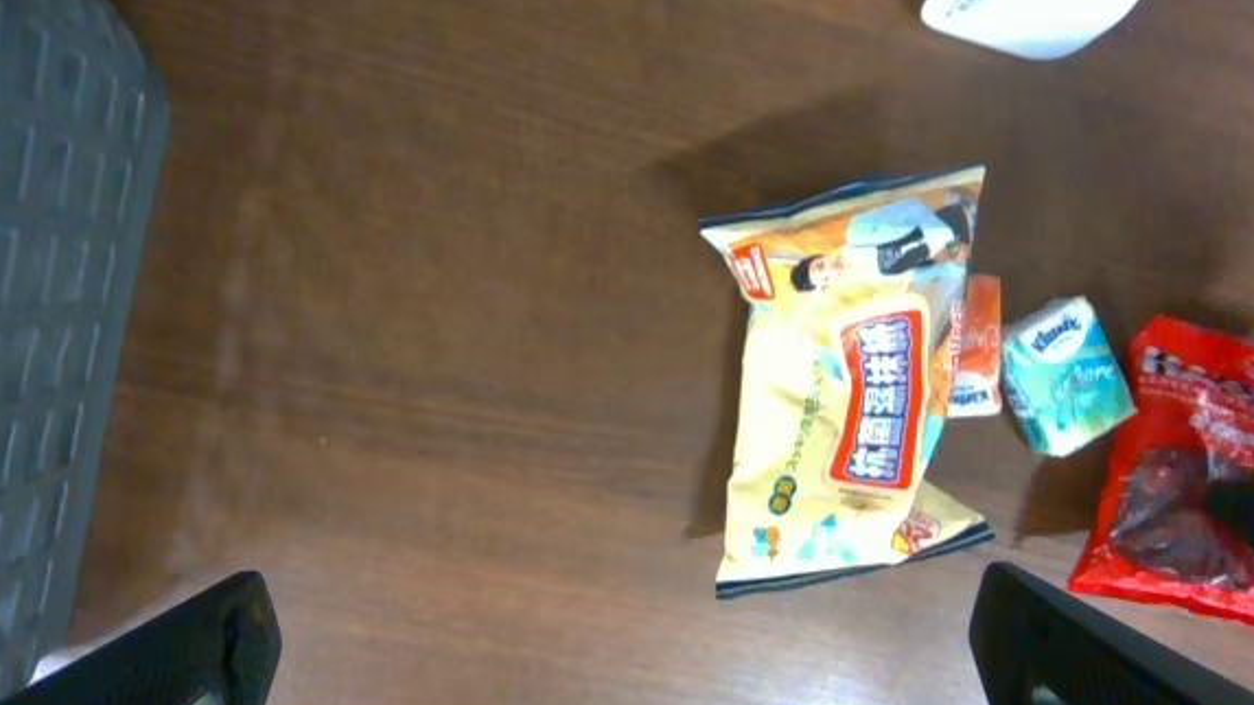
[request] How much is the width of the green-and-white Kleenex tissue pack at column 1062, row 379? I need it in centimeters. Return JSON.
[reply] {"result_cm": 6.0}
[request] distance from the packet at column 1228, row 421 to the green-and-white Kleenex tissue pack at column 1062, row 379? I need it in centimeters. Return JSON.
[reply] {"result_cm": 9.8}
[request] The packet at column 1228, row 421 is how far from the camera? I need it in centimeters. Return JSON.
[reply] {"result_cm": 38.4}
